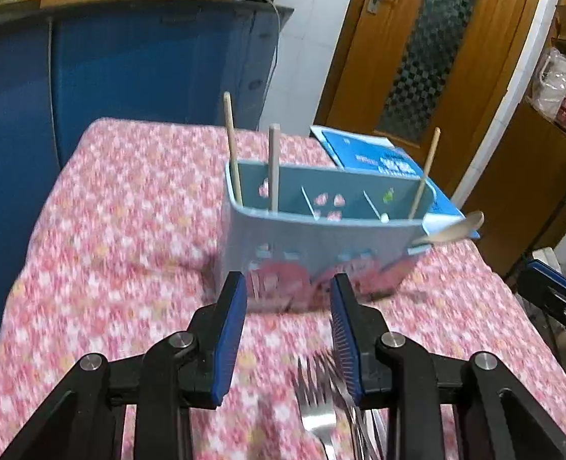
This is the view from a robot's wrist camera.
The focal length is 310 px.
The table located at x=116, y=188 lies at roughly 0.326m from the camera.
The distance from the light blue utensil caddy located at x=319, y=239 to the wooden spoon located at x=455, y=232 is 0.140m.
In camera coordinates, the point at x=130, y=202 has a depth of 0.316m.
